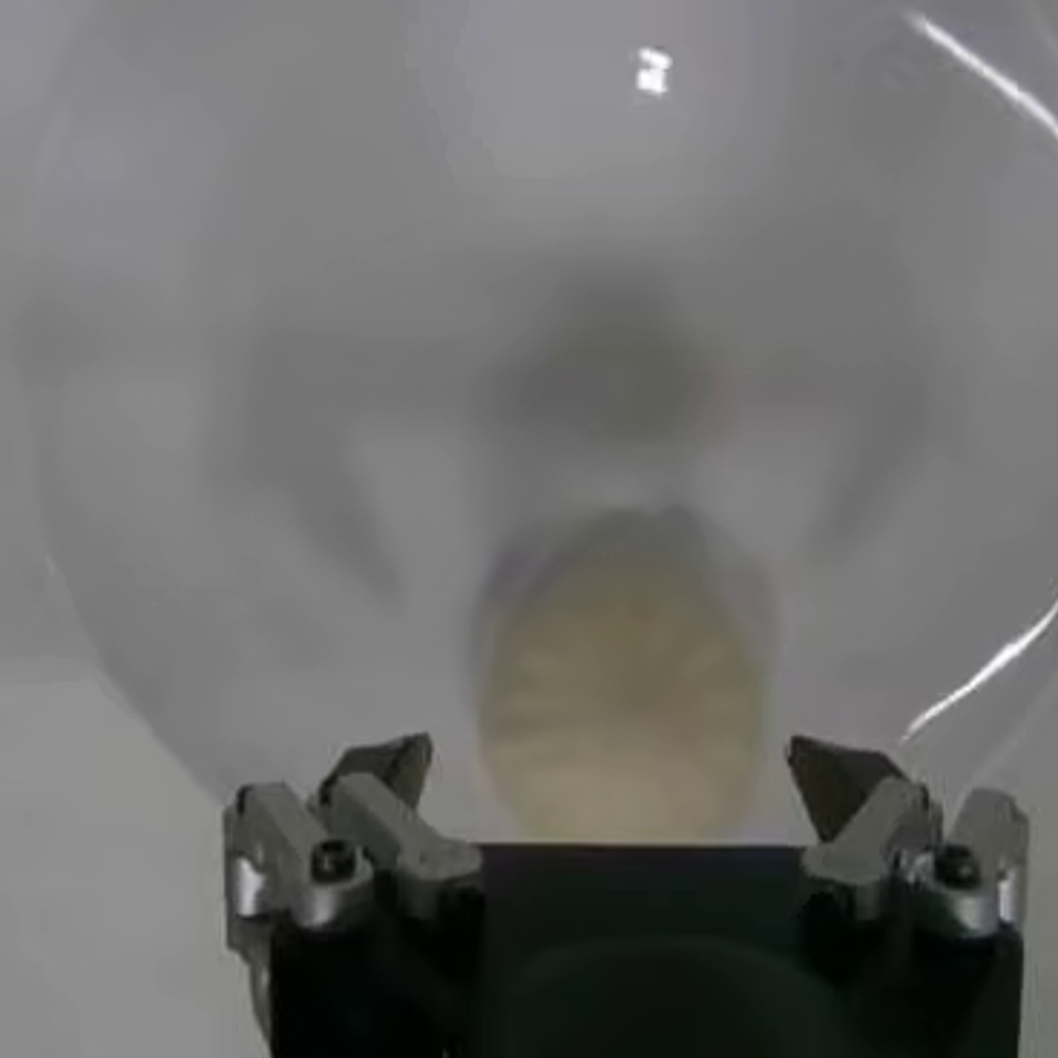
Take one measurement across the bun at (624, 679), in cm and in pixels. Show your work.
Physical size ≈ 8.6 cm
Opposite edges: (481, 679), (763, 679)
Size in the image = 763 − 481 = 282 px
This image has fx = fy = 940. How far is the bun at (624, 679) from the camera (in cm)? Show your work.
Distance = focal length × physical size ÷ size in the image = 940 × 8.6 ÷ 282 = 28.7 cm
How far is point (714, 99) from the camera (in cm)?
27.7
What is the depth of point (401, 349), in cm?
27.0
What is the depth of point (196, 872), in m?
0.27
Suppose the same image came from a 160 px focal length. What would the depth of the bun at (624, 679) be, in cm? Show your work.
Distance = focal length × physical size ÷ size in the image = 160 × 8.6 ÷ 282 = 4.9 cm
